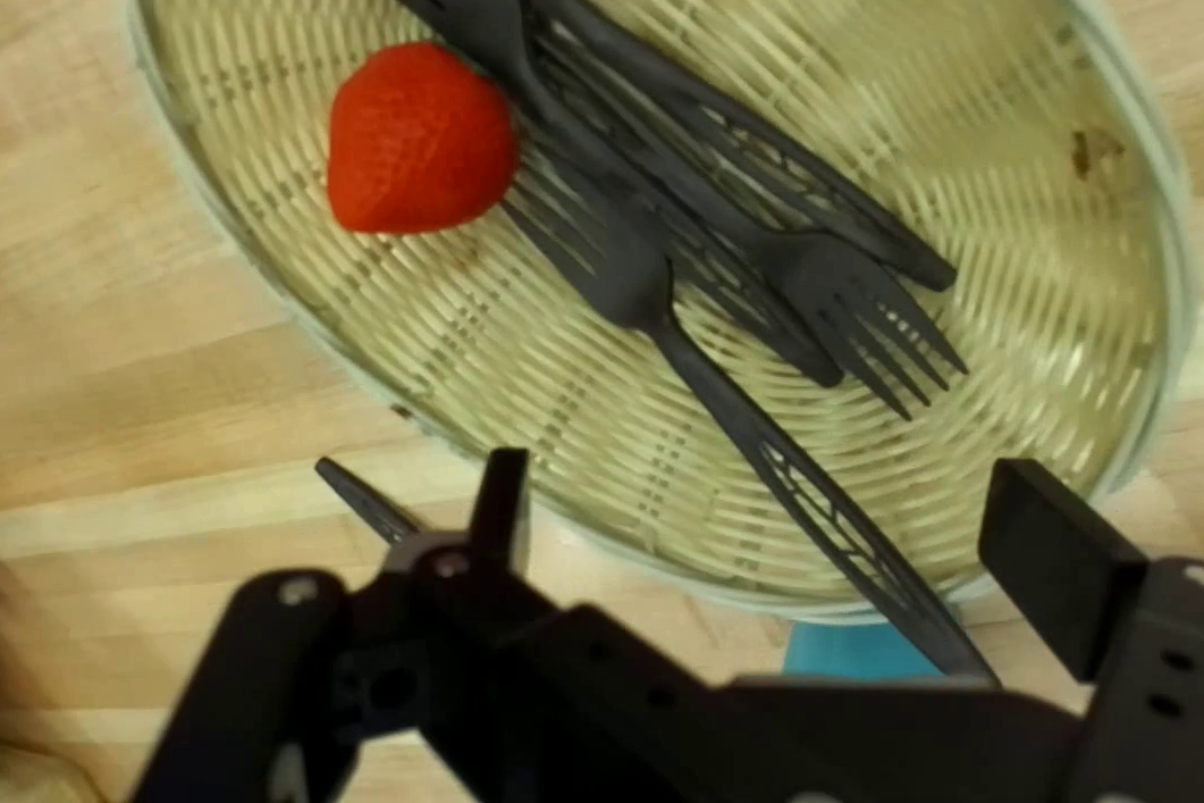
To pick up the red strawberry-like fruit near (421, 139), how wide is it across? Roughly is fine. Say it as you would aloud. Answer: Four centimetres.
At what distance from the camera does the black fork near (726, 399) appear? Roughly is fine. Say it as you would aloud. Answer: Twenty-one centimetres.
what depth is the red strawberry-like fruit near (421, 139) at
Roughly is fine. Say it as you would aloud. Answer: Nineteen centimetres.
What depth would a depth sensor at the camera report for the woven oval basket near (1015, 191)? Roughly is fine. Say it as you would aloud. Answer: Nineteen centimetres.
